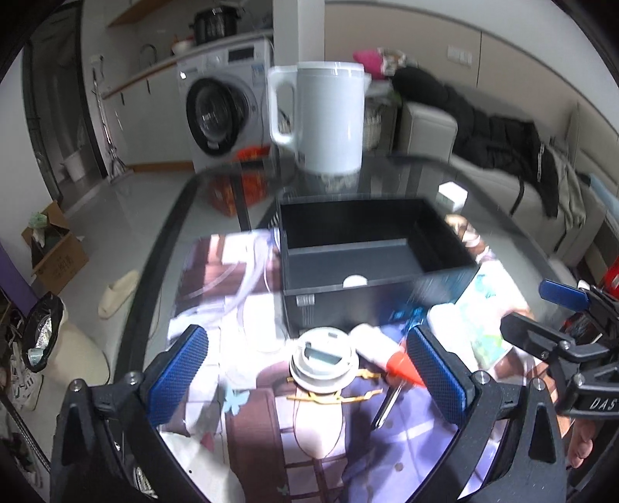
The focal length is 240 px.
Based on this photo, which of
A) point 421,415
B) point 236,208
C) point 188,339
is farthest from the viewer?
point 236,208

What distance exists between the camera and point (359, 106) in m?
0.38

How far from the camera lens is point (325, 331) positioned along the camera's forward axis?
0.615 ft

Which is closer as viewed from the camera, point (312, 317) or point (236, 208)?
point (312, 317)

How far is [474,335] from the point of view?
18.8cm

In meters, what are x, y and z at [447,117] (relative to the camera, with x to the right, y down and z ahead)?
(0.558, -0.561, 0.713)

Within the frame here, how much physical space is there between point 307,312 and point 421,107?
1015 mm

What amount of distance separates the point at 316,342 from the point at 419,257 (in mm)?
166

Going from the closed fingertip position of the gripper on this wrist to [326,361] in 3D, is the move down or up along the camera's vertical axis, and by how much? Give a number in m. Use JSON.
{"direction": "down", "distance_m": 0.044}

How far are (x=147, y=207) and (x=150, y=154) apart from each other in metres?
0.73

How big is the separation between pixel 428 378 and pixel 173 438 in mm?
194

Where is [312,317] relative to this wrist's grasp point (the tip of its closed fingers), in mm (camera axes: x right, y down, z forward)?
(4, 13, 55)

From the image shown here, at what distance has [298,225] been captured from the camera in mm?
264

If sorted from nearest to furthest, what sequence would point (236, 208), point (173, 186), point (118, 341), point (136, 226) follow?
point (118, 341) → point (236, 208) → point (136, 226) → point (173, 186)

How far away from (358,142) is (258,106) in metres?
0.86

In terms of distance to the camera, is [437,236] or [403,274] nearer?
[437,236]

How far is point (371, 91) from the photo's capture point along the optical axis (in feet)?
3.23

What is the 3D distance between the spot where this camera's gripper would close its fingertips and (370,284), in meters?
0.06

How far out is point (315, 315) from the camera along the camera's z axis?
18.4 cm

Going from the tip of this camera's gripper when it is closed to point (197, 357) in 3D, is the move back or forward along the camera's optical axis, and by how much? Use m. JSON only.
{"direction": "back", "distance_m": 0.039}

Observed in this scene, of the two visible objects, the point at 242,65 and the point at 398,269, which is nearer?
the point at 398,269

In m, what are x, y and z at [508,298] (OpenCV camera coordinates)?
(0.271, 0.056, 0.233)

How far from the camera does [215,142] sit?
3.664 feet

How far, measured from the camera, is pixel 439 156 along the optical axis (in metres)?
0.75

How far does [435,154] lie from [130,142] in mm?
2258

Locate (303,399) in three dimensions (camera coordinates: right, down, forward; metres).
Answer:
(-0.003, 0.114, 0.167)

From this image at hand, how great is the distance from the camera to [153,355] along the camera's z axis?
18.2 cm
